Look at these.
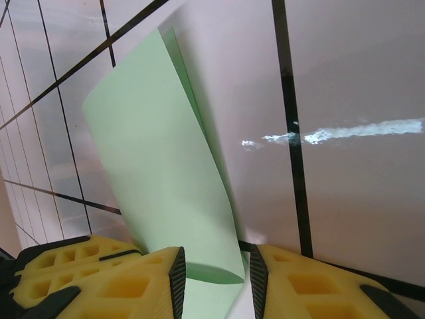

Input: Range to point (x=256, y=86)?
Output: 8.3 cm.
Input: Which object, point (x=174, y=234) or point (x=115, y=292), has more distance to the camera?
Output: Point (x=174, y=234).
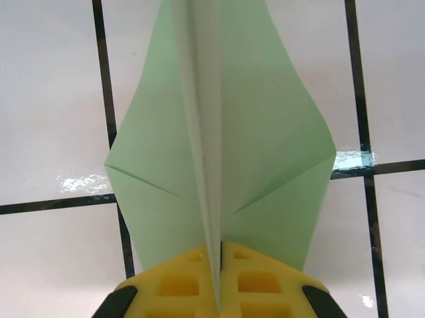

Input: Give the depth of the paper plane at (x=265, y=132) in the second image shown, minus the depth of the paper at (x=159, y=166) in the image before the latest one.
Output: -2.8 cm.
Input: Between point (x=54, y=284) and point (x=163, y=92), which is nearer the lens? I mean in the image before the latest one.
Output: Point (x=163, y=92).
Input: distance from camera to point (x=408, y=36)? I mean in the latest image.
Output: 9.9 cm.
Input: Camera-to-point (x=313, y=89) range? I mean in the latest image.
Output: 10.2 cm.
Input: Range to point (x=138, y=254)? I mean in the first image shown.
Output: 15.2 cm.
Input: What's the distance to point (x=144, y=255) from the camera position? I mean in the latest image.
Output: 10.8 cm.
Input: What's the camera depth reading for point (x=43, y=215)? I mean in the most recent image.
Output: 11.2 cm.
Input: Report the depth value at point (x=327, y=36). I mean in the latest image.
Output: 10.1 cm.
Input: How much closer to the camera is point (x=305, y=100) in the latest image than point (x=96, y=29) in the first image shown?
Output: 4.8 cm.
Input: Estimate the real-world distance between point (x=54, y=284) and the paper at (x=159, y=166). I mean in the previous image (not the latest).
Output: 8.3 cm.
